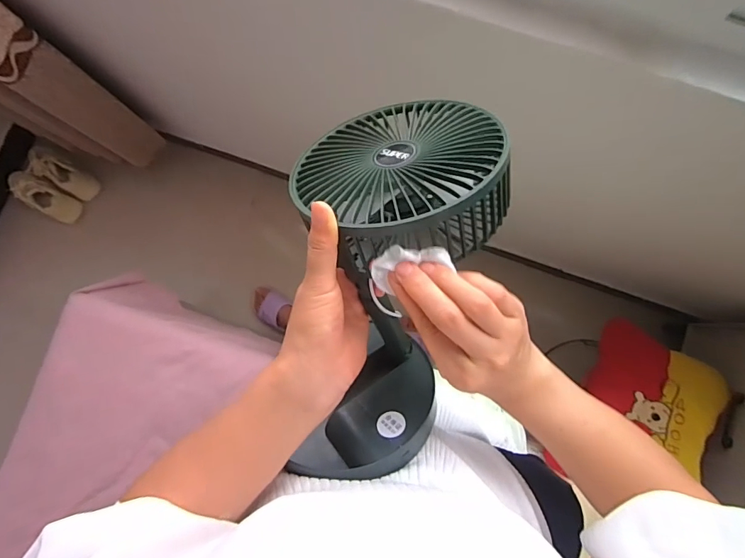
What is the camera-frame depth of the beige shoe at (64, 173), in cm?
138.2
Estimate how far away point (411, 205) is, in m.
0.28
